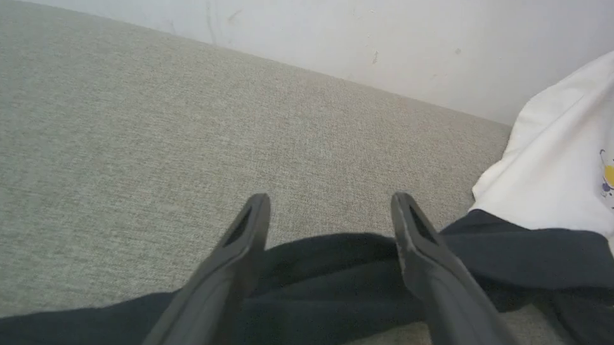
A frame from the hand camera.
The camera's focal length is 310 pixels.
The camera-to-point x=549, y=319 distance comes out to 17.2 centimeters.
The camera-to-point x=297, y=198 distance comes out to 19.5 centimeters.
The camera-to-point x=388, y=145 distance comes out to 26.2 centimeters.
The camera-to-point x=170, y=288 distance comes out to 14.8 centimeters.
